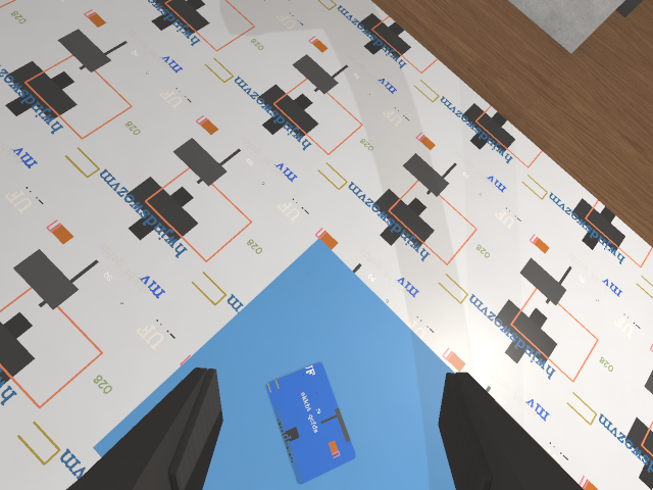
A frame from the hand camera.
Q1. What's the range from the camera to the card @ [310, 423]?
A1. approx. 14.4 inches

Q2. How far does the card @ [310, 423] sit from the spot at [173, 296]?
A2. approx. 6.5 inches

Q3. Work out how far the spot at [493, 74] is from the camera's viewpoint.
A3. approx. 65.4 inches

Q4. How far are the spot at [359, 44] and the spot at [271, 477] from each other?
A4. approx. 18.6 inches

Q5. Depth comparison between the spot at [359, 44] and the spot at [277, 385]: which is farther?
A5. the spot at [359, 44]

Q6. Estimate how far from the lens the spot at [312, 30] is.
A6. approx. 19.8 inches

